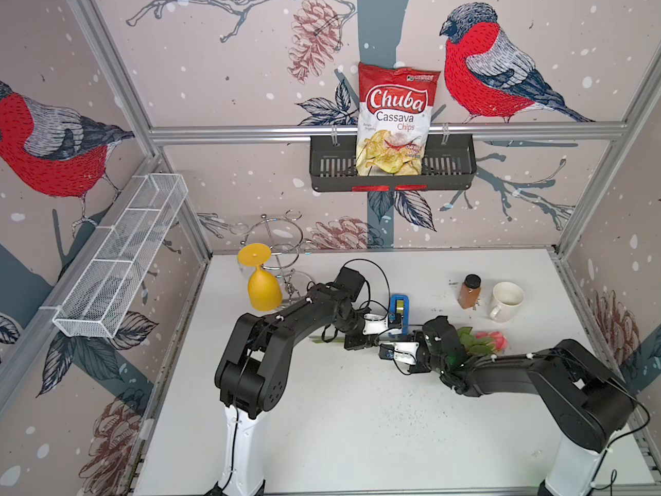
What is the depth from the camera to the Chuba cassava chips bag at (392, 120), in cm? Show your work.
Physical span: about 16.8 cm
Edge pixels: (356, 119), (429, 120)
Span in pixels = sqrt((429 - 356)^2 + (120 - 119)^2) = 73 px
Focal length: about 370 px
Distance = focal length * physical span / span in pixels = 370 * 16.8 / 73 = 85.2 cm
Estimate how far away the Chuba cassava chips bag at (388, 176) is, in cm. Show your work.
Physical span: about 15.4 cm
Edge pixels: (357, 175), (420, 176)
Span in pixels = sqrt((420 - 357)^2 + (176 - 175)^2) = 63 px
Distance = focal length * physical span / span in pixels = 370 * 15.4 / 63 = 90.4 cm
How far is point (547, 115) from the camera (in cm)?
94.3
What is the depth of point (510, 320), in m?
1.052
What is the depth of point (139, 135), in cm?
93.1
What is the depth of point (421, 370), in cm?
88.7
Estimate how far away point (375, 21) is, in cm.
80.6
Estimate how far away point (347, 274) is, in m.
0.838
